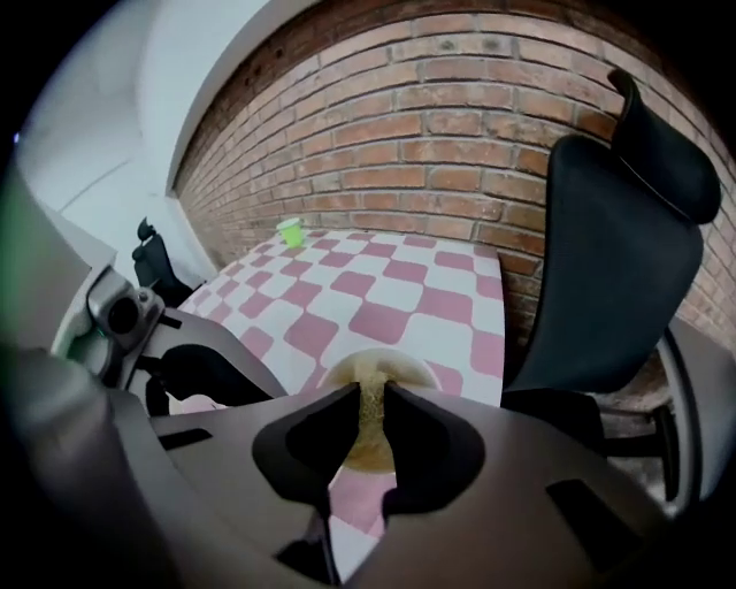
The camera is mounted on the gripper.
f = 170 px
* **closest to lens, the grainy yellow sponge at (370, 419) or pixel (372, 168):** The grainy yellow sponge at (370, 419).
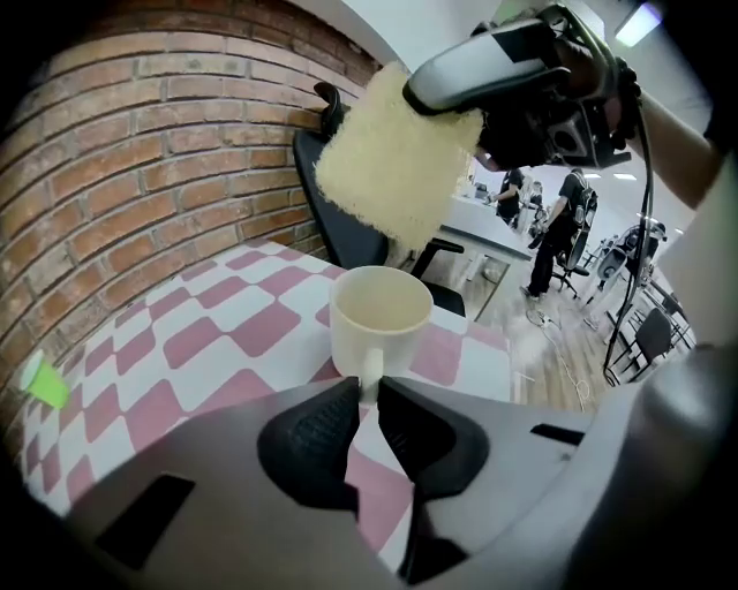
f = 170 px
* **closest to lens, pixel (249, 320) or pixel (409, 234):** Pixel (409, 234).
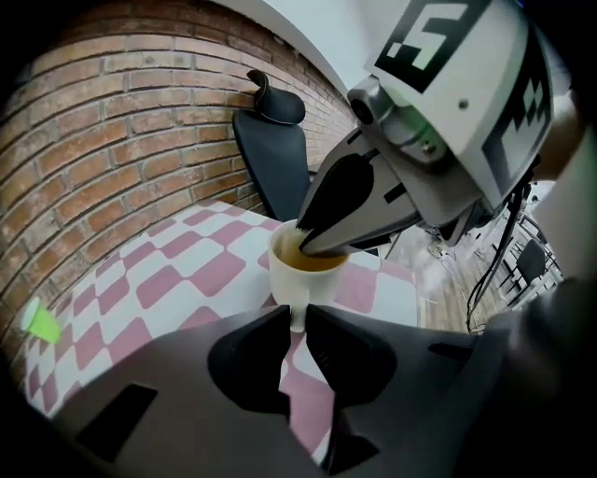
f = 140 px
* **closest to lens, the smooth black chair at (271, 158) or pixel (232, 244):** Pixel (232, 244).
